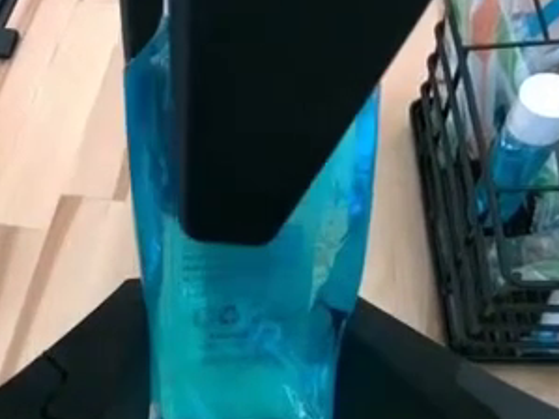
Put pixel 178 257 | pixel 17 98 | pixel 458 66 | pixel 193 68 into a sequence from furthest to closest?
pixel 17 98 > pixel 458 66 > pixel 178 257 > pixel 193 68

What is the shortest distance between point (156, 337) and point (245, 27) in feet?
0.16

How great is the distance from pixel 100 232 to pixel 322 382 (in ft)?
0.94

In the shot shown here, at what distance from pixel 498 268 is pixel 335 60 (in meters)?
0.21

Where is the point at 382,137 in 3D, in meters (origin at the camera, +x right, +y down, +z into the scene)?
(0.060, -0.043, 0.380)

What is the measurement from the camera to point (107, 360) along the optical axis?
0.234ft

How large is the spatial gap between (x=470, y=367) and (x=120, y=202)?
0.31m

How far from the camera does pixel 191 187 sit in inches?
2.75

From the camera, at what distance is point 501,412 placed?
0.07 m

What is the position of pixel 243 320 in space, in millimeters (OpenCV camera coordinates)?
(-5, 16, 86)

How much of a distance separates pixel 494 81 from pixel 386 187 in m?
0.10

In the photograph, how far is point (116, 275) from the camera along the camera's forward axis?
1.126 feet

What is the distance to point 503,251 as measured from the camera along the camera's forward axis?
25.1 cm

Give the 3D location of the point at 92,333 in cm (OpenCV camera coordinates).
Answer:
(-2.5, 1.7, 7.9)

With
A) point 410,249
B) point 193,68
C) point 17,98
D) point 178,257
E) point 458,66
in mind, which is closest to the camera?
point 193,68

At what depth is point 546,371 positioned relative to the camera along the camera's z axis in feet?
1.02

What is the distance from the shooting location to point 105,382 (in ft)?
0.22

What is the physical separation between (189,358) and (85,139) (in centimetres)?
33.2

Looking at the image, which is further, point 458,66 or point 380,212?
point 380,212

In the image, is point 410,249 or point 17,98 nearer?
point 410,249

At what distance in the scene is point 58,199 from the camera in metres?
0.37

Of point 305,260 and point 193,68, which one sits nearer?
point 193,68

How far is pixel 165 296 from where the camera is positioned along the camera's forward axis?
0.09 metres
